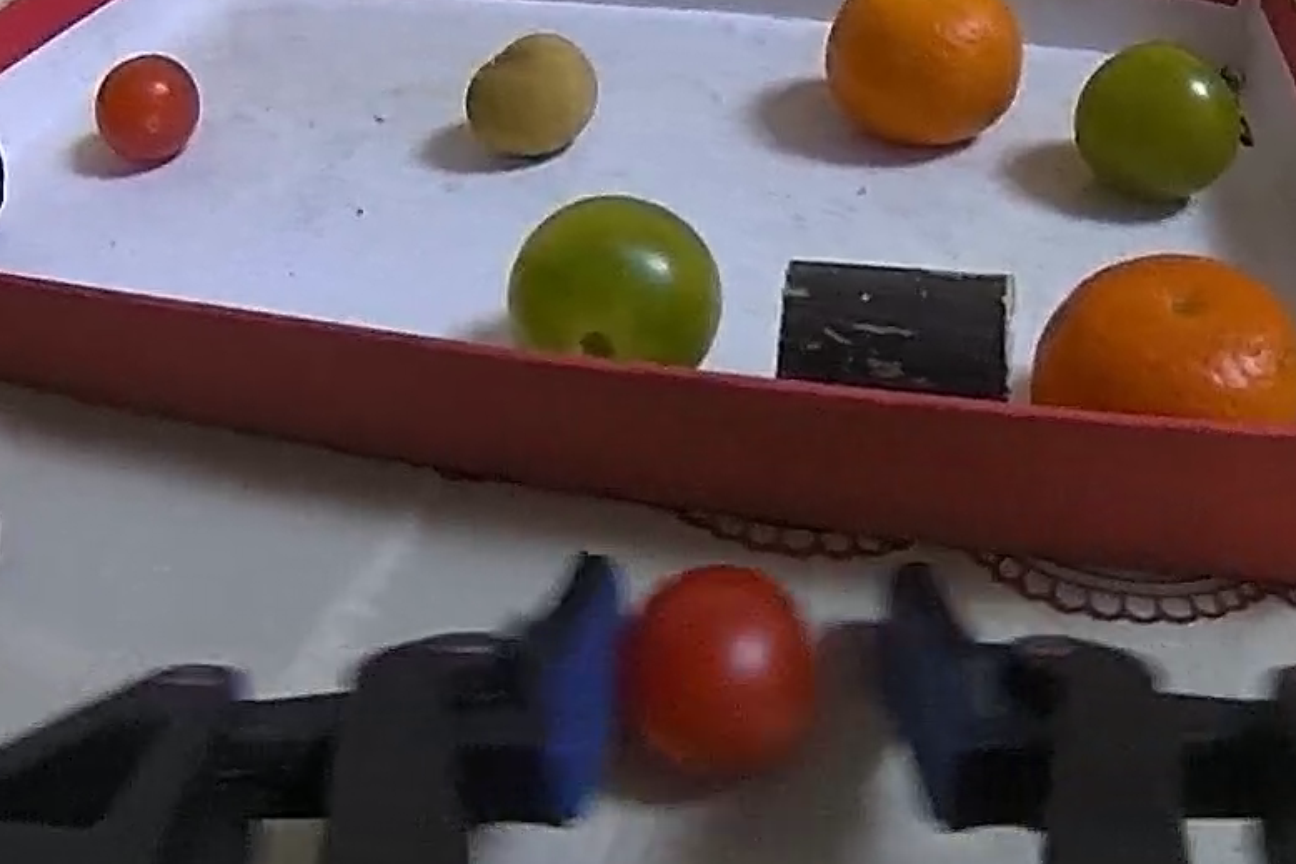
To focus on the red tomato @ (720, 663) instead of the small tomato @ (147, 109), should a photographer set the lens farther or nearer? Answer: nearer
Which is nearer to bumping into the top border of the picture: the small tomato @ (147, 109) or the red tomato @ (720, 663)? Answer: the small tomato
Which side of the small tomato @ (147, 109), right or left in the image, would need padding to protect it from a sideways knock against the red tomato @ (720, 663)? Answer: right
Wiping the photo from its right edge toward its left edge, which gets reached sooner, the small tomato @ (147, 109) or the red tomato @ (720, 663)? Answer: the red tomato
